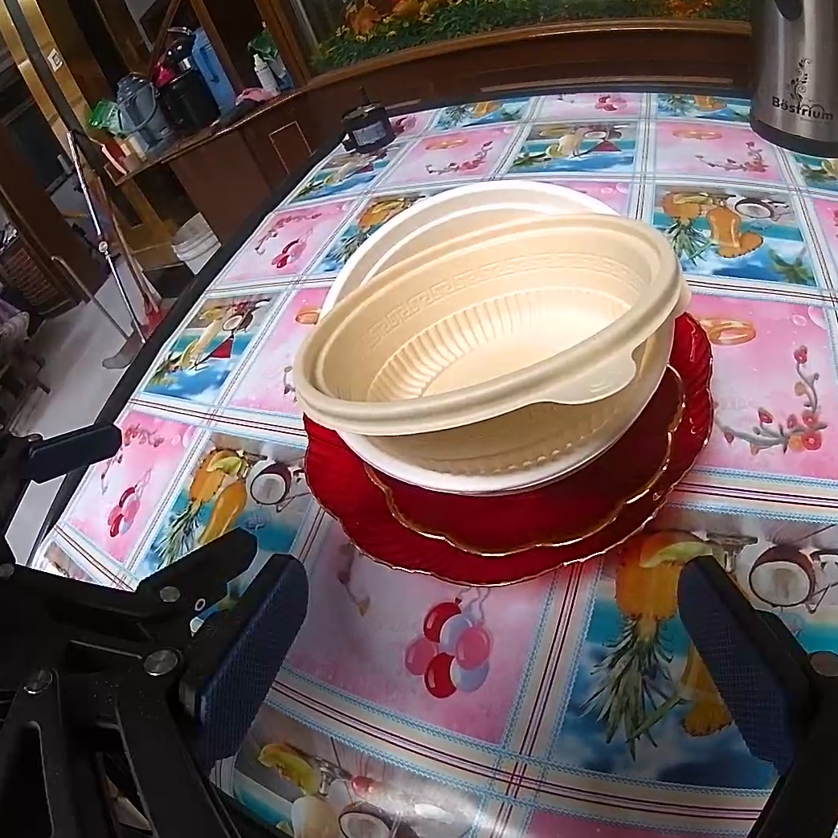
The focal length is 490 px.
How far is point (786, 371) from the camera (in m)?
0.250
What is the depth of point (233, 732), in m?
0.069
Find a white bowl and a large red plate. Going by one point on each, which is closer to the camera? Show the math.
White bowl: pixel (529, 447), depth ~ 16.0 cm
Large red plate: pixel (341, 483), depth ~ 23.1 cm
Depths: 16.0 < 23.1
Answer: white bowl
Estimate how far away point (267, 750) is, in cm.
18.8
